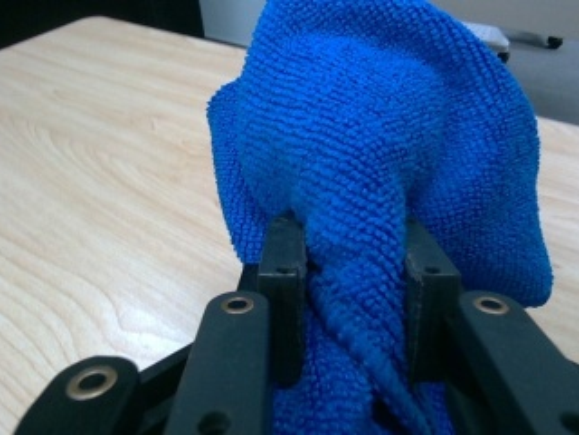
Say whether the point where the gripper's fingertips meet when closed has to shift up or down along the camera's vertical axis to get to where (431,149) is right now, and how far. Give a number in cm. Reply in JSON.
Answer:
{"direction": "up", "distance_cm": 2.6}

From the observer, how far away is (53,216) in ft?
0.981

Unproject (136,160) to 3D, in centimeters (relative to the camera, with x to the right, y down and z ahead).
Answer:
(-13.1, -4.9, 34.3)

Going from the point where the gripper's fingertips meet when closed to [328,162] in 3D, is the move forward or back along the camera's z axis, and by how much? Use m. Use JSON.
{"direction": "back", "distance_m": 0.021}

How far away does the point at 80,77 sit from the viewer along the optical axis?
0.463m

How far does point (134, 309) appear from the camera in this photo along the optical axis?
0.238m

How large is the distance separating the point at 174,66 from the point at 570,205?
0.428 metres

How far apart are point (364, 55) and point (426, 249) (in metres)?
0.051

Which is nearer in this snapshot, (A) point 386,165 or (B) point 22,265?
(A) point 386,165

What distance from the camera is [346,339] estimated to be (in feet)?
0.260

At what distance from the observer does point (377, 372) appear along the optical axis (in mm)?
77

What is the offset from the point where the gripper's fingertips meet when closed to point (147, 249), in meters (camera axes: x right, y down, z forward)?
(-0.110, 0.013, 0.159)

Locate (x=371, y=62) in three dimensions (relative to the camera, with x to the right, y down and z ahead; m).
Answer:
(0.021, -0.038, 0.097)

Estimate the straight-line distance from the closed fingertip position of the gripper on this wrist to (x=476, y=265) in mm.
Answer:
41

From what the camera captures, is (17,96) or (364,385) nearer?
(364,385)

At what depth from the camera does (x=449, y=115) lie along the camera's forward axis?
0.326 ft

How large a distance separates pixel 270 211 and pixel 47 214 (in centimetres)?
25.6

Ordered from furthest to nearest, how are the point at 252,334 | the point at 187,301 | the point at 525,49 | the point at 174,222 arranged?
1. the point at 525,49
2. the point at 174,222
3. the point at 187,301
4. the point at 252,334

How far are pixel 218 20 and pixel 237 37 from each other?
0.120 meters

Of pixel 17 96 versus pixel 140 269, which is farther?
pixel 17 96

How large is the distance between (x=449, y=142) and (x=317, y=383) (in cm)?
6.8

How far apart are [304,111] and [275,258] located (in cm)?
3.7

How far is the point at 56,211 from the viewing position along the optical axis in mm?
303

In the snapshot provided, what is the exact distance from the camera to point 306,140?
0.306ft

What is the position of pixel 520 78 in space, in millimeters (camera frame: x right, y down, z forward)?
(957, -574, 1574)

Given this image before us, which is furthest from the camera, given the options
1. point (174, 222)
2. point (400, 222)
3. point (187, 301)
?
point (174, 222)

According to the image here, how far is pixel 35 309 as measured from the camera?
0.242 meters
